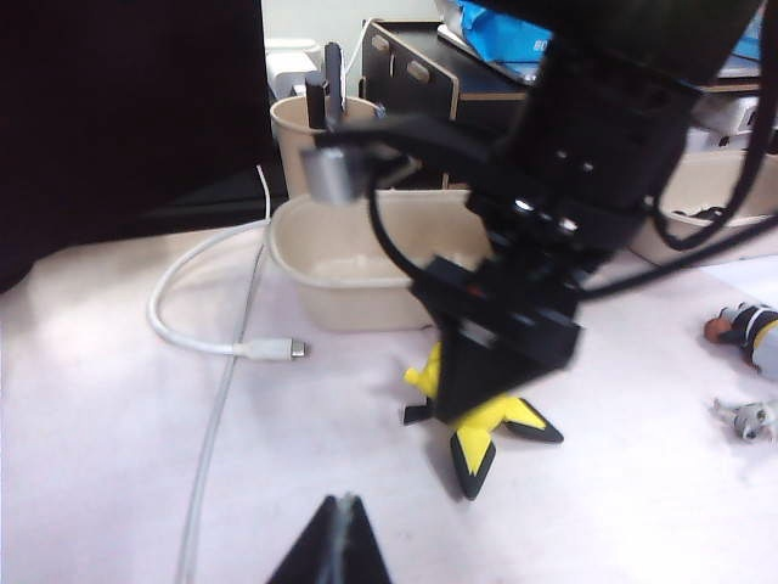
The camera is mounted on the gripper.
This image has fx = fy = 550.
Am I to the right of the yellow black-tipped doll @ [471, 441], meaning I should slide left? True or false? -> false
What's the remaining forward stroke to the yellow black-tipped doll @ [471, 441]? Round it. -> 12 cm forward.
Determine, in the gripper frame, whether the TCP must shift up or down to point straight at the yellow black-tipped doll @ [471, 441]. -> Down.
